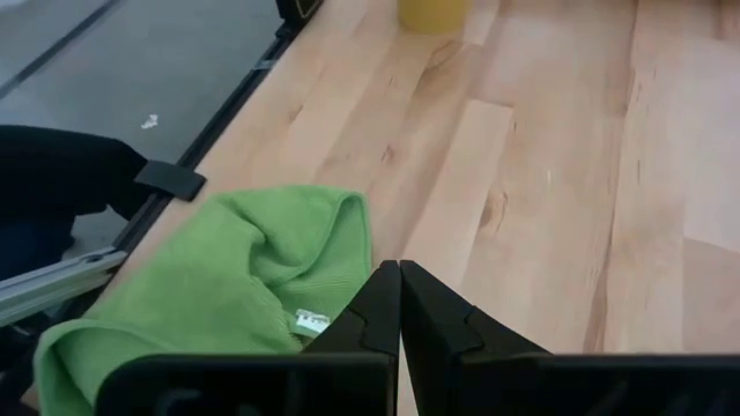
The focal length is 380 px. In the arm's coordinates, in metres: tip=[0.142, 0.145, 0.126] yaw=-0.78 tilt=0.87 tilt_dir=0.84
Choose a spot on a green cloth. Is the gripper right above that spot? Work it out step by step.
Green cloth: at (263, 259)
Going straight down, the gripper lands at: (398, 354)
Error right in the picture ≈ -0.089 m
Error up in the picture ≈ 0.058 m
Picture right, in the arm's axes = (cos(yaw), sin(yaw)) = (cos(-0.78), sin(-0.78)) = (0.711, -0.703)
Picture up, in the arm's axes = (-sin(yaw), cos(yaw)) = (0.703, 0.711)
Move = error right * picture right + error up * picture up = -0.089 * (0.711, -0.703) + 0.058 * (0.703, 0.711) = (-0.023, 0.104) m
Goal = tip + move = (0.142, 0.145) + (-0.023, 0.104) = (0.119, 0.249) m
Distance to move = sqrt((-0.023)^2 + 0.104^2) = 0.107 m
Lined up (within 0.02 m)? 0.107 >= 0.02, so no
